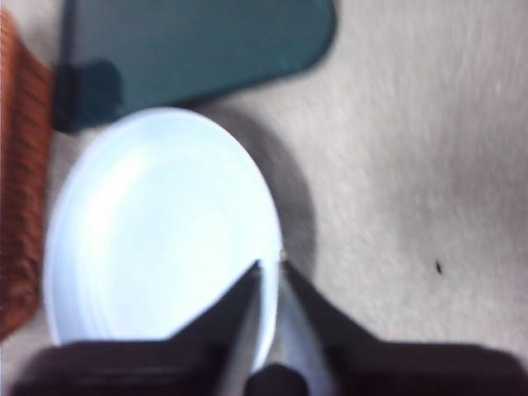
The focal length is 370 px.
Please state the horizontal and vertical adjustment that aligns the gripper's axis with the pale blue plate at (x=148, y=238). 0.085 meters to the left, 0.047 meters down
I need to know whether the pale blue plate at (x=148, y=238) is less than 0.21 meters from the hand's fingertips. yes
